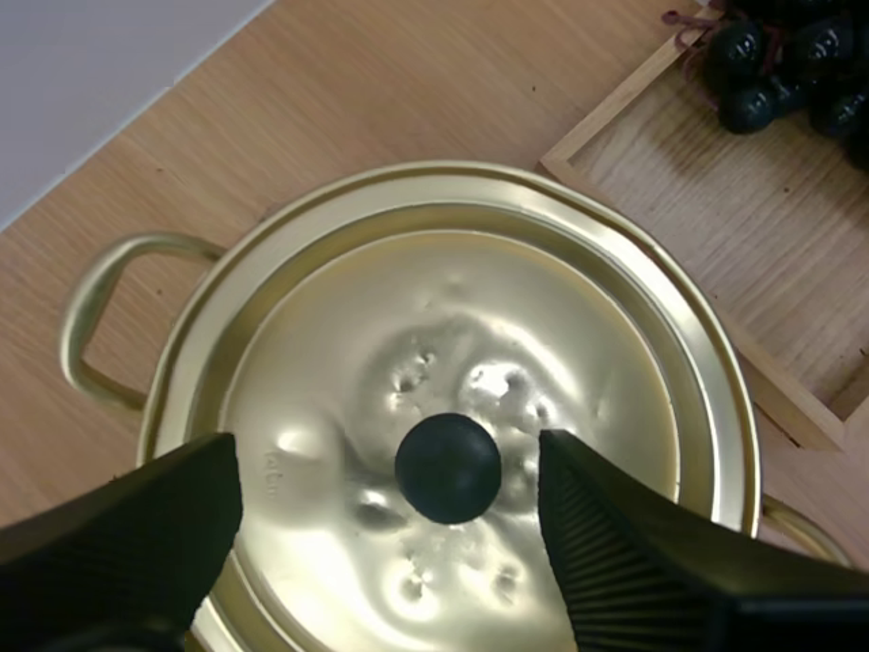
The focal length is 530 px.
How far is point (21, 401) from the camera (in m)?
0.218
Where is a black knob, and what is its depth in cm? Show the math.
Pixel: (448, 467)
Edges: (410, 429), (488, 507)
Apparent size = √((488 - 410)² + (507 - 429)²) = 110 px
Real size ≈ 2.5 cm
Depth = focal length · real size / apparent size = 530 · 2.5 / 110 = 12.0 cm
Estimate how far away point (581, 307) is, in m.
0.155
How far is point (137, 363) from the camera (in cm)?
22.1
